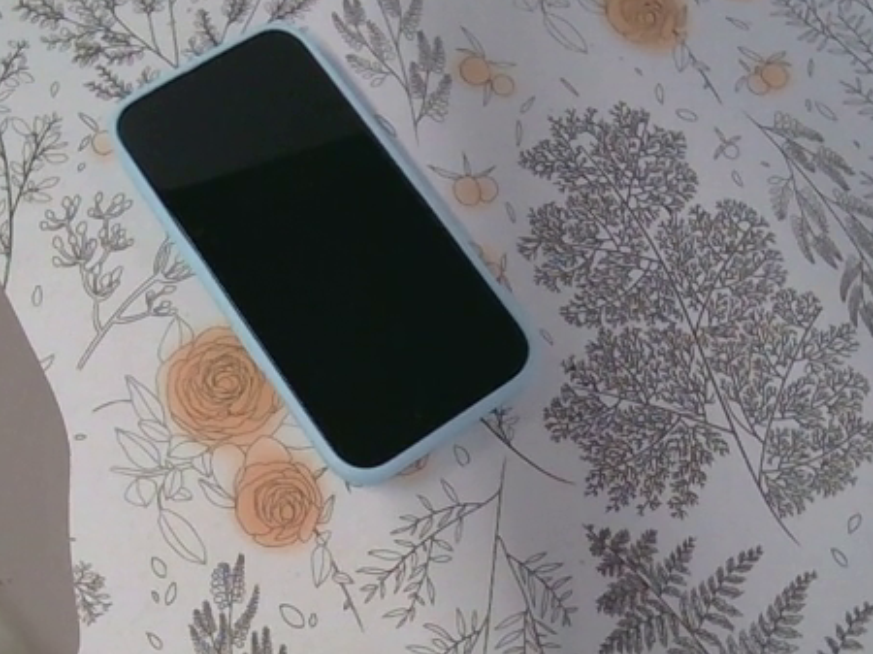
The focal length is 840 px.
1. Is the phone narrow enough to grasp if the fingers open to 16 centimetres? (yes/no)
yes
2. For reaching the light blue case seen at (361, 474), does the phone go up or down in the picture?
down
